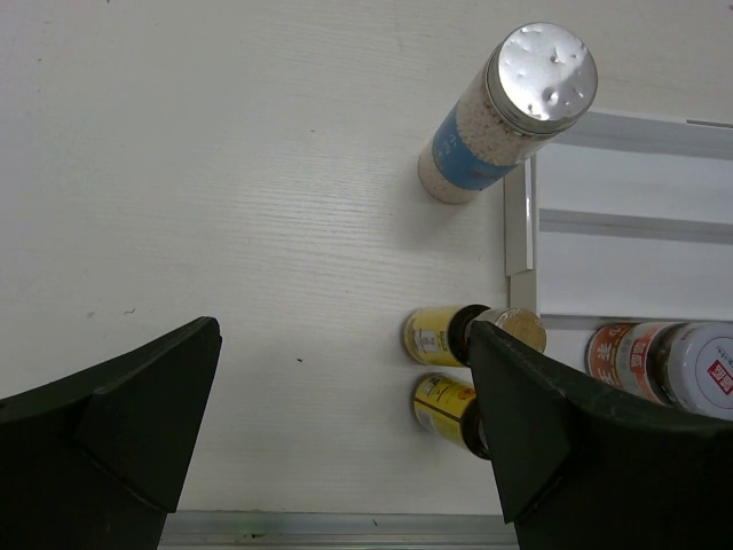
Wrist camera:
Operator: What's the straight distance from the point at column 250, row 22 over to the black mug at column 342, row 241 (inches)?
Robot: No black mug in view
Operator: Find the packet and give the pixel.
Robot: Not in view
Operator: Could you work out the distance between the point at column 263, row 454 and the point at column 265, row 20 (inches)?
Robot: 13.6
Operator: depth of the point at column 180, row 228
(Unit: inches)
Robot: 13.4
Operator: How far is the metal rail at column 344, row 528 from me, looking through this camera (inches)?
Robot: 13.1
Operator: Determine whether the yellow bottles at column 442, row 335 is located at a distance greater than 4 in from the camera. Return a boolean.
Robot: True
